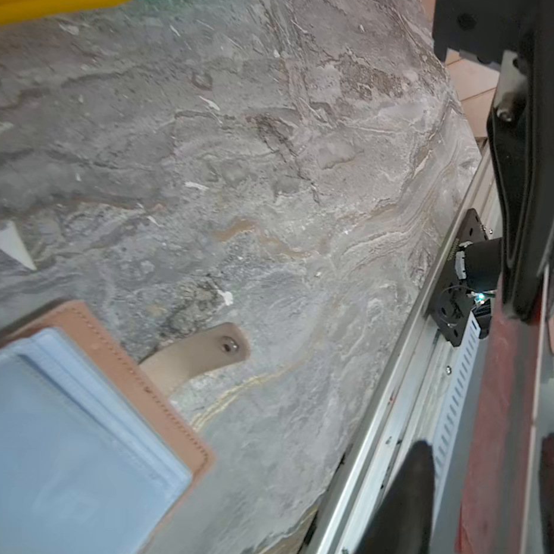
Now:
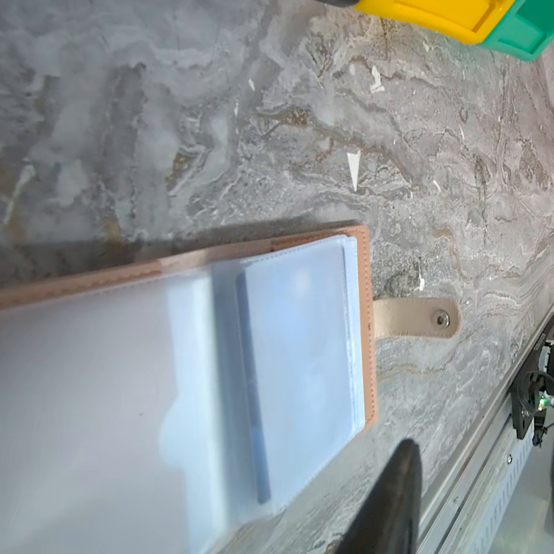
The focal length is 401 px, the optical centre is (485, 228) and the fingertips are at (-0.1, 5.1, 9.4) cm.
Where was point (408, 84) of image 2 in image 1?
[61, 95]
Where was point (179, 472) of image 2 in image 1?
out of view
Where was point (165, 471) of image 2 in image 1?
out of view
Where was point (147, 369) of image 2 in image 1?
out of view
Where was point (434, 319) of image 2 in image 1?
[222, 348]
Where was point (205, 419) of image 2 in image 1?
out of view
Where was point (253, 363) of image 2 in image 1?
out of view
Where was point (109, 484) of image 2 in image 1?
out of view
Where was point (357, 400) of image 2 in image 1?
[161, 465]
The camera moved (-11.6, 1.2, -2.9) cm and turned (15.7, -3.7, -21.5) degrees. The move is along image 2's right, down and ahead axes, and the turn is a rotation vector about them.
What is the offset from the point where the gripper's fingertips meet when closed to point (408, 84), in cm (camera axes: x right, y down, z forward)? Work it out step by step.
In image 1: (61, 95)
Lens distortion: small
Corrected for the turn = (61, 95) rotated by (-15.7, 3.7, 21.5) degrees = (193, 92)
Disparity in x = 193 - 408 = -215 px
Pixels from centre = 193 - 485 = -292 px
Depth = (focal length × move right - pixels from centre × move ahead) / disparity = (401 × (-11.6) - (-292) × (-2.9)) / (-215) = (-4651.6 - 846.8) / (-215) = -5498.4 / (-215) = 25.6 cm
Right of the camera ≈ -4.9 cm
Down from the camera ≈ -8.6 cm
From the fingertips = (right, down, depth) - fingertips = (-4.9, -8.6, 25.6) - (-0.1, 5.1, 9.4) = (-4.8, -13.7, 16.2) cm
Between the fingers? no
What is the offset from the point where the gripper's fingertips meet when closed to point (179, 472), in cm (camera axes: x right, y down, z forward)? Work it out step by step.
In image 1: out of view, so can't triangulate
Depth by eye ≈ 12.7 cm
Right of the camera ≈ -9.7 cm
Down from the camera ≈ 7.2 cm
From the fingertips = (right, down, depth) - fingertips = (-9.7, 7.2, 12.7) - (-0.1, 5.1, 9.4) = (-9.6, 2.1, 3.3) cm
Between the fingers? no
